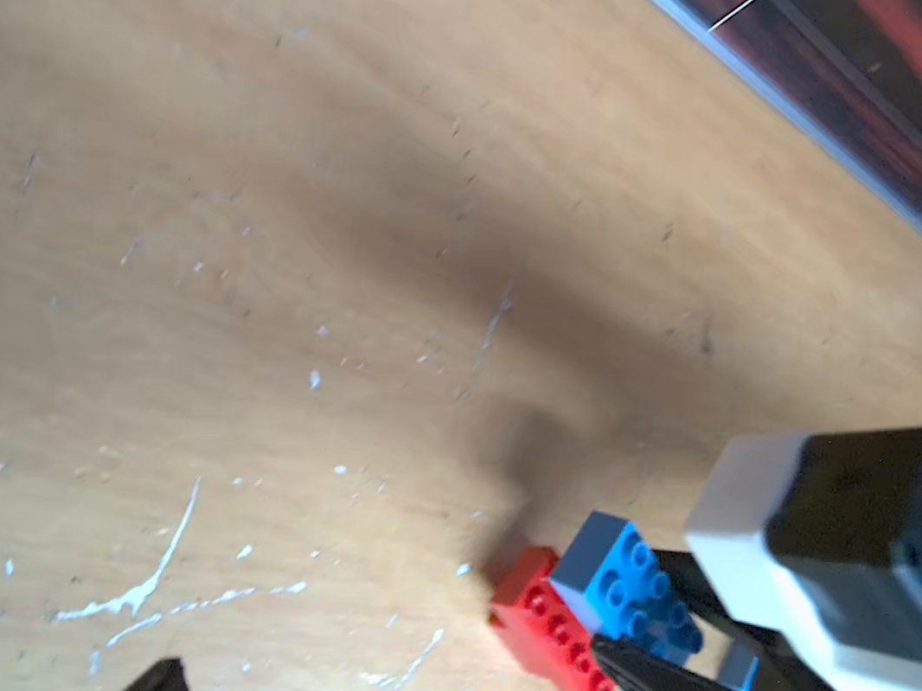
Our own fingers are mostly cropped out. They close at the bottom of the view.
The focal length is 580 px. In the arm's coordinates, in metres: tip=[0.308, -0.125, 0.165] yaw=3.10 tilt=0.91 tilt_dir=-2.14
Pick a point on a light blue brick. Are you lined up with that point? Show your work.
Light blue brick: at (608, 577)
Where the gripper would land if lowered vertically: (236, 598)
Error right in the picture ≈ 0.109 m
Error up in the picture ≈ 0.008 m
Picture right, in the arm's axes = (cos(yaw), sin(yaw)) = (cos(3.10), sin(3.10)) = (-0.999, 0.042)
Picture up, in the arm's axes = (-sin(yaw), cos(yaw)) = (-0.042, -0.999)
Move = error right · picture right + error up · picture up = 0.109 · (-0.999, 0.042) + 0.008 · (-0.042, -0.999) = (-0.109, -0.003) m
New position = tip + move = (0.308, -0.125) + (-0.109, -0.003) = (0.199, -0.128) m
Length of the move = √((-0.109)² + (-0.003)²) = 0.109 m
Lined up (within 0.02 m)? 0.109 ≥ 0.02, so no
